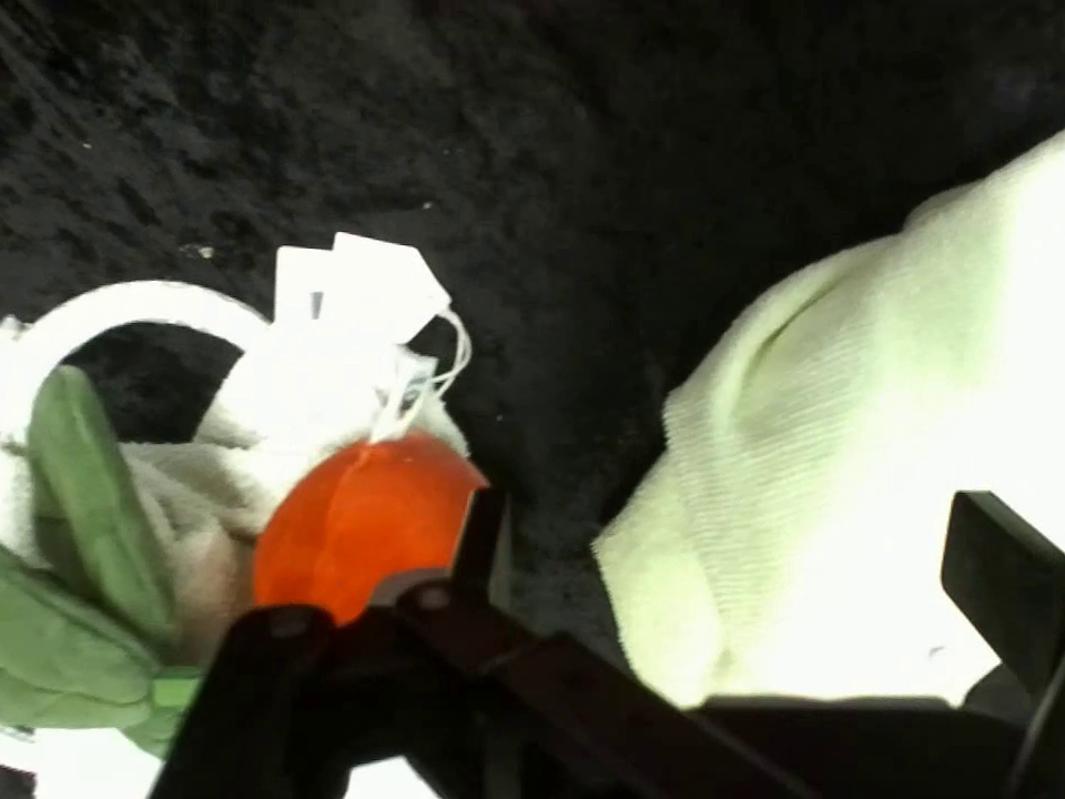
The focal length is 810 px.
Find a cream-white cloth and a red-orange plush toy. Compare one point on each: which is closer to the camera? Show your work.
Cream-white cloth: at (945, 364), depth ≈ 23.7 cm
Red-orange plush toy: at (368, 519), depth ≈ 21.6 cm
Comparison: 21.6 < 23.7
Closer to the camera: red-orange plush toy
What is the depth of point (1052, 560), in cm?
12.7
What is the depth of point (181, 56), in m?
0.253
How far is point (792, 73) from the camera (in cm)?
25.5
